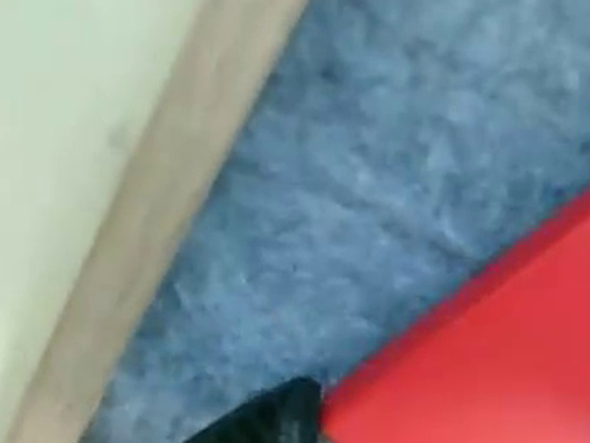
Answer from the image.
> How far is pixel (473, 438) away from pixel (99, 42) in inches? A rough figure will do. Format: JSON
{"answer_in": 3}
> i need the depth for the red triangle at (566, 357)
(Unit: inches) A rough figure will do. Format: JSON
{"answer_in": 4}
